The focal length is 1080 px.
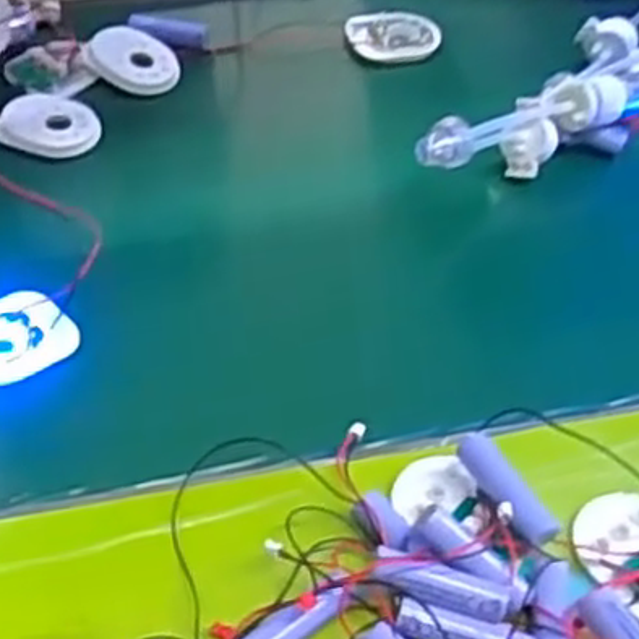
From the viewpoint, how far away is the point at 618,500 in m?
0.445

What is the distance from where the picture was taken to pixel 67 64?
2.185 feet

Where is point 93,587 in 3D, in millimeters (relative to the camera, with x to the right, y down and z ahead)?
(-87, 103, 403)

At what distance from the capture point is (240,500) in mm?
432

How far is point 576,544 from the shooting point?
0.436m

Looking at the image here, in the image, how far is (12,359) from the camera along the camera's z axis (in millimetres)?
492

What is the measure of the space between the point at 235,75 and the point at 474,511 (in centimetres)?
56.6

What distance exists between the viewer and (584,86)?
0.630 m

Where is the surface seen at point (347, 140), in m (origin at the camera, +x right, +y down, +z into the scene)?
(0.021, -0.147, 0.928)

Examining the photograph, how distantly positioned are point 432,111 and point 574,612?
22.77 inches

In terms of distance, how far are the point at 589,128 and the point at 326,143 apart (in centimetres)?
32.6

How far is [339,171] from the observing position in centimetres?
93.7

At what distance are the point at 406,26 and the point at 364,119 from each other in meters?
0.180

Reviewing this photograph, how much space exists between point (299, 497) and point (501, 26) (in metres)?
0.557

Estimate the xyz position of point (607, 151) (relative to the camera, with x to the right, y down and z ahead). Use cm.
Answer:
(16.2, -9.4, 65.9)

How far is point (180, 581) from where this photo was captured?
404 mm

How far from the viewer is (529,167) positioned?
2.075 ft
